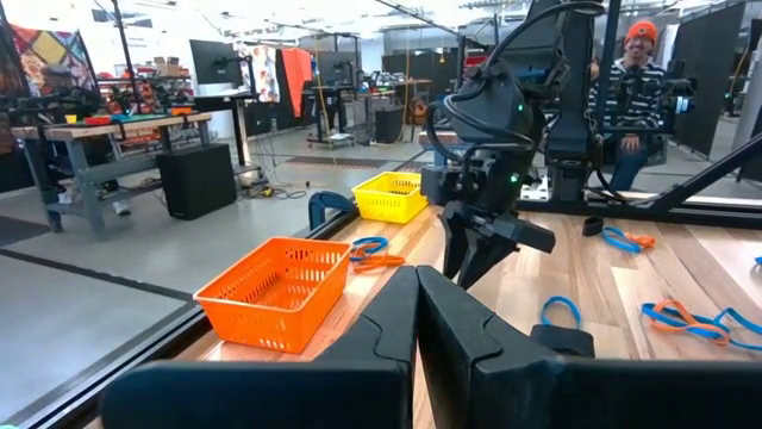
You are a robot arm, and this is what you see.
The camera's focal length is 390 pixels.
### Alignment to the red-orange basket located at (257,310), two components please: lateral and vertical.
You'd go 12.6 centimetres left and 14.5 centimetres down.

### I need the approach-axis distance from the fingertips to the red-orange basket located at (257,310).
About 20.6 centimetres along the axis.

